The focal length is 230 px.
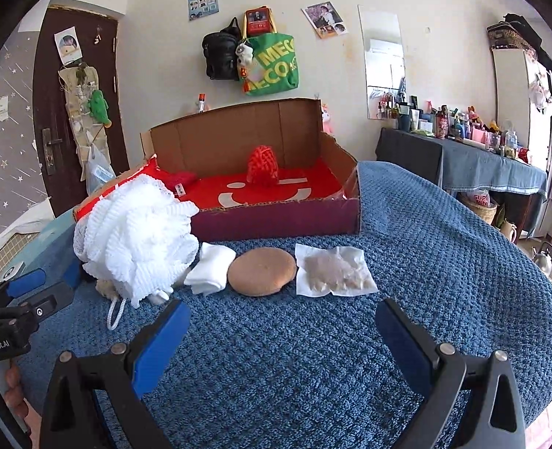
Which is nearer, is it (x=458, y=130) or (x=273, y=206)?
(x=273, y=206)

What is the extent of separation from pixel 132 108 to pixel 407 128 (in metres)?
1.874

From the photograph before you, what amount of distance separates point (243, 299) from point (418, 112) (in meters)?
1.526

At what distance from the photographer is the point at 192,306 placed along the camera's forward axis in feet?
0.490

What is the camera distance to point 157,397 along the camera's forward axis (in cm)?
8.4

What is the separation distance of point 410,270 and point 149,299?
0.211m

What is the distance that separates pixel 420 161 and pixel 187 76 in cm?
144.9

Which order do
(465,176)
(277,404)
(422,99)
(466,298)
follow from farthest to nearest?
(422,99)
(465,176)
(466,298)
(277,404)

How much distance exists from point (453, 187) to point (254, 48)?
121.7 centimetres

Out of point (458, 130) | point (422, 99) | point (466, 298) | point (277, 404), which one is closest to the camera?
point (277, 404)

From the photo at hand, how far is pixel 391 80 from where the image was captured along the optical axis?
3.675 feet

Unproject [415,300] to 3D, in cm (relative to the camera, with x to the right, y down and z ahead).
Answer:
(9.6, 5.2, 12.7)

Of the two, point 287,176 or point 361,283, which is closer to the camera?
point 361,283

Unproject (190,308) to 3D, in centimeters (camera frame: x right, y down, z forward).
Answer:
(-6.3, 6.0, 14.8)

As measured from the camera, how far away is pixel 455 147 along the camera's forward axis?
28.54 inches

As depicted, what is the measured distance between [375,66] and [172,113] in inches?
54.08

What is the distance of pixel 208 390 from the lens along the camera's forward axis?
0.091 metres

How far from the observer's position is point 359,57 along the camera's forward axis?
1074 millimetres

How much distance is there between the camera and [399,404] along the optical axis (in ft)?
0.230

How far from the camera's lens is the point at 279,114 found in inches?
15.32

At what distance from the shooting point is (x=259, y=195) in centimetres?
32.4

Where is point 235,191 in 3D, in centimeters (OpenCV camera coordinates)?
(-6.3, -5.1, 34.5)

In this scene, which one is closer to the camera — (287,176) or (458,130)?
(287,176)
